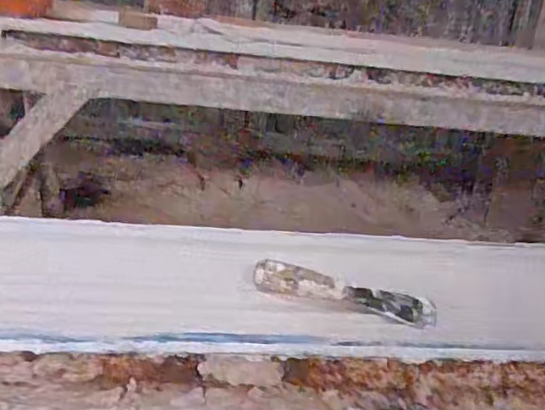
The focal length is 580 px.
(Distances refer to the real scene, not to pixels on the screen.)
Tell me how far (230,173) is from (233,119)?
0.220m

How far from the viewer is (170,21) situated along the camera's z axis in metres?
1.449

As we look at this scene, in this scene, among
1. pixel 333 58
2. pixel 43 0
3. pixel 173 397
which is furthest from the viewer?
pixel 333 58

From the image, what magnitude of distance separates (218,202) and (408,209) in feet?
2.517

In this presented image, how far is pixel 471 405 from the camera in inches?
21.48

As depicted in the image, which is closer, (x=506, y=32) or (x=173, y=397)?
(x=173, y=397)

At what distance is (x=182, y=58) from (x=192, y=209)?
3.539 feet

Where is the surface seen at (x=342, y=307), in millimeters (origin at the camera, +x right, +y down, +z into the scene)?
(66, 96, 550)

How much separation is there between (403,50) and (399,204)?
3.206ft

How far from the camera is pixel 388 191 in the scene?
2.324m

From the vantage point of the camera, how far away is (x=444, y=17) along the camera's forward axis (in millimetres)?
2267

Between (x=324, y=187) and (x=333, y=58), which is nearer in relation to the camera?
(x=333, y=58)

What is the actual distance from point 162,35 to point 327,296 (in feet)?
3.278

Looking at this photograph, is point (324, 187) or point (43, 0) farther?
point (324, 187)

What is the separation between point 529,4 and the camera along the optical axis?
195.4cm

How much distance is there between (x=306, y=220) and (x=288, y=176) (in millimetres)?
212

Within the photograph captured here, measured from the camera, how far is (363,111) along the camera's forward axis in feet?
4.645

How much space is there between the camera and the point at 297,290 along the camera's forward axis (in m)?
0.556

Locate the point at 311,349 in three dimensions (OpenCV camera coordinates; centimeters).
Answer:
(3.3, 12.5, 50.3)

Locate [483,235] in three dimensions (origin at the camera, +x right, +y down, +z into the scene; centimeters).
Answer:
(80.6, 11.8, 222.0)

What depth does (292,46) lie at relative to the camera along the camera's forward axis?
1.409m

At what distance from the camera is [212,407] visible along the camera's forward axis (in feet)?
1.681

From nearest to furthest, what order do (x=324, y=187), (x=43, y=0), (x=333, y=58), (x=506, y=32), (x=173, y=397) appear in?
(x=173, y=397), (x=43, y=0), (x=333, y=58), (x=506, y=32), (x=324, y=187)
